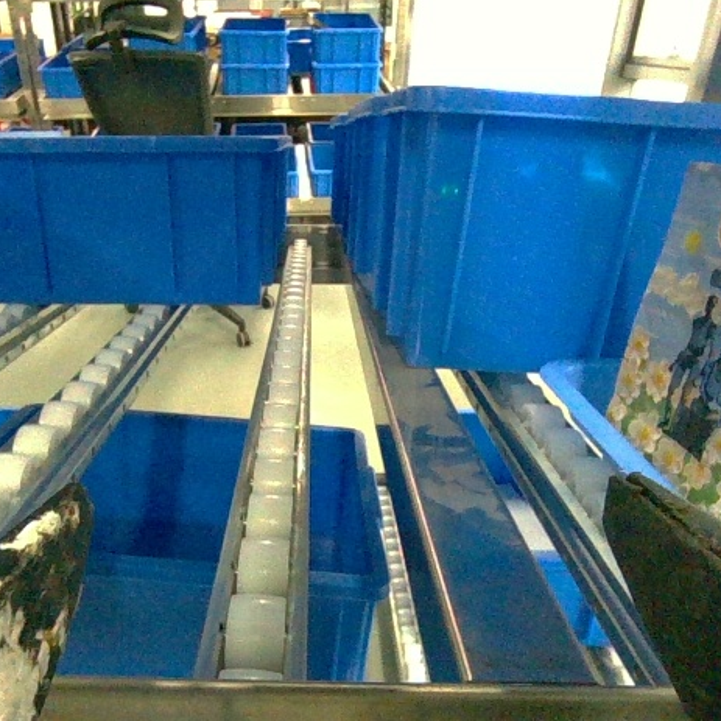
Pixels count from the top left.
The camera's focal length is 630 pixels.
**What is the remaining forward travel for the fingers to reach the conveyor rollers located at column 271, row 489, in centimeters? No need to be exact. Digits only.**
18

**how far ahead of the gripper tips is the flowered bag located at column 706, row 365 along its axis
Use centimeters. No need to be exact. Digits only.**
17

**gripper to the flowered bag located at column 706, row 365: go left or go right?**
right

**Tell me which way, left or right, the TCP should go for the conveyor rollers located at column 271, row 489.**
left

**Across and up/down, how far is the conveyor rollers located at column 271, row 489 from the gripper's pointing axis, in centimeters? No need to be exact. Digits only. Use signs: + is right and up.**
[-2, -16]

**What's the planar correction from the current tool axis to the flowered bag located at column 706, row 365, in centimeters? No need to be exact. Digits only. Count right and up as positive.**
[17, -7]

